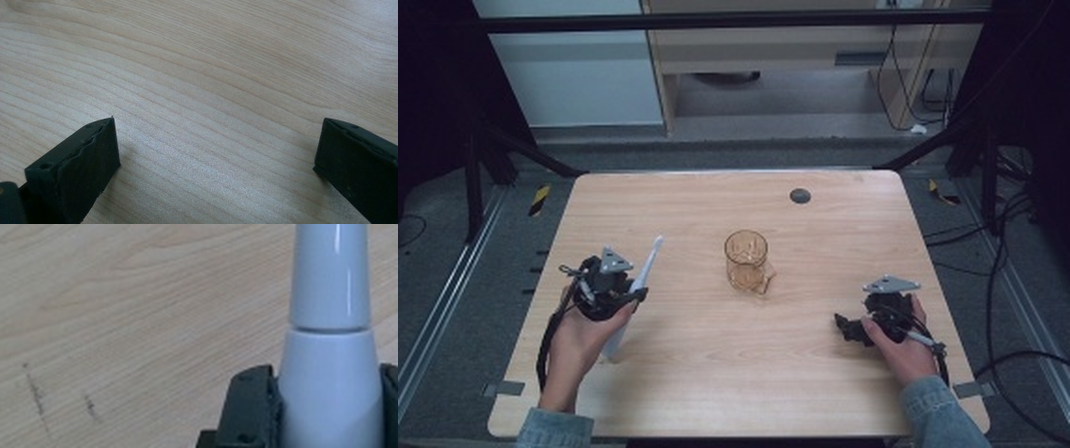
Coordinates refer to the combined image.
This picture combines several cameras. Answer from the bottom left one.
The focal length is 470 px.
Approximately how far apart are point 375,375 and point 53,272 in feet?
0.691

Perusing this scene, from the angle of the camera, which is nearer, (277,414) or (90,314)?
(277,414)

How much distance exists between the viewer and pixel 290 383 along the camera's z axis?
0.290 feet

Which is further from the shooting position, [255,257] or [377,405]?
[255,257]

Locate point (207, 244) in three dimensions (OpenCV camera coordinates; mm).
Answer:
(6, -47, 250)

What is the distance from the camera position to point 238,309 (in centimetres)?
22.7

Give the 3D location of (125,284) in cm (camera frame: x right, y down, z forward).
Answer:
(-3.6, -2.6, 25.0)

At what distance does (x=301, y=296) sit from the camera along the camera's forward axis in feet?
0.282

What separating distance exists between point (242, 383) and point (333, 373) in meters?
0.021

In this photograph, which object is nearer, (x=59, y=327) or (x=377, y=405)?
(x=377, y=405)

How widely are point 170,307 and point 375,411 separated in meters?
0.160

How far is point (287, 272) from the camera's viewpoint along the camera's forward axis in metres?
0.231

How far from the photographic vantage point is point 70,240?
27.2cm

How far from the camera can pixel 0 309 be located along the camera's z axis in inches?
10.21

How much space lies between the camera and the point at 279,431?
0.090 metres

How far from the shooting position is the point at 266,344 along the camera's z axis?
215 mm
